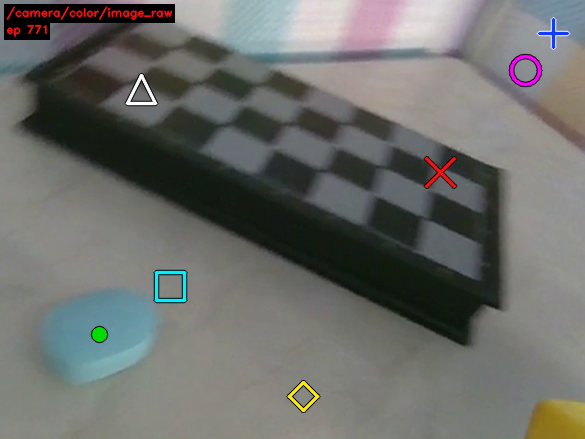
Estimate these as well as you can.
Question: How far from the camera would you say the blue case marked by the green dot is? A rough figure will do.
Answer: The estimated depth of the blue case marked by the green dot from the camera is 28 cm.

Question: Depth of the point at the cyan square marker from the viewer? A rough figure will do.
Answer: From where the picture was taken, the point at the cyan square marker is about 35 cm away.

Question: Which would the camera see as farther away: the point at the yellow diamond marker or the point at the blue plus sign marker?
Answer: In this photo, of the point at the yellow diamond marker and the point at the blue plus sign marker, the more distant one is the point at the blue plus sign marker.

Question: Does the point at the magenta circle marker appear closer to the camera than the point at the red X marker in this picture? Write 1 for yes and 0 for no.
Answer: 0

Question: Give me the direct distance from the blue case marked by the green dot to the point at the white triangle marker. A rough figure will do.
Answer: The distance separating the blue case marked by the green dot and the point at the white triangle marker is roughly 21 cm.

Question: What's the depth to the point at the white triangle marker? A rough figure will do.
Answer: From the lens, the point at the white triangle marker is about 43 cm away.

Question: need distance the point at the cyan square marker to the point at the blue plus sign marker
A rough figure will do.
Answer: A string stretched from the point at the cyan square marker to the point at the blue plus sign marker would measure 67 cm.

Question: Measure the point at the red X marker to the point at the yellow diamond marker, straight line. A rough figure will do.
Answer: The real-world distance between the point at the red X marker and the point at the yellow diamond marker is approximately 23 cm.

